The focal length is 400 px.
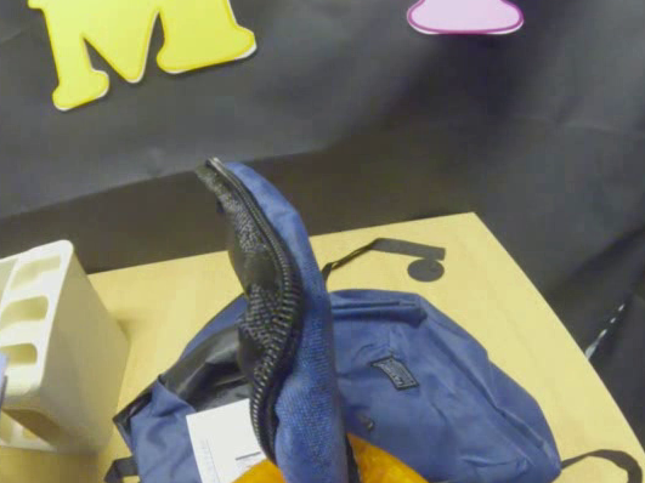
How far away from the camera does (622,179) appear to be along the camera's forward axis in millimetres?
628

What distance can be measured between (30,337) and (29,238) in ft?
1.361

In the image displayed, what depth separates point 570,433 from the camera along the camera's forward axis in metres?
0.319

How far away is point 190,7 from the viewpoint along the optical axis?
484 mm

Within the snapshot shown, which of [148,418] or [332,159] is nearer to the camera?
[148,418]

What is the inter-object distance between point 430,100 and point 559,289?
1.826 feet

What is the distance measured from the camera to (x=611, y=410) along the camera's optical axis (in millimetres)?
330

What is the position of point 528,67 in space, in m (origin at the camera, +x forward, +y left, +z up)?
(0.537, -0.328, 0.337)

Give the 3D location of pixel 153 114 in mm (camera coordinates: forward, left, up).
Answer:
(578, 266, 241)

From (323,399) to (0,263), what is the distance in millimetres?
546

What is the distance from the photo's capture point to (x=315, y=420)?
3.37 inches

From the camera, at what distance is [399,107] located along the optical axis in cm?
59.0

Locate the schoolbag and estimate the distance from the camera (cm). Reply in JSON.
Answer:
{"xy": [405, 395], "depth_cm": 35.8}

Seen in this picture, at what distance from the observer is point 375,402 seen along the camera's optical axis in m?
0.356

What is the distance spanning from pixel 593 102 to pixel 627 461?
25.14 inches

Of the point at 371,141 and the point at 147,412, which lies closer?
the point at 147,412

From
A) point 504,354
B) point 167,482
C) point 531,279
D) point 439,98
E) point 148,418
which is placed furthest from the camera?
point 531,279

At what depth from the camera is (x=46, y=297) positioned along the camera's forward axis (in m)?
0.379
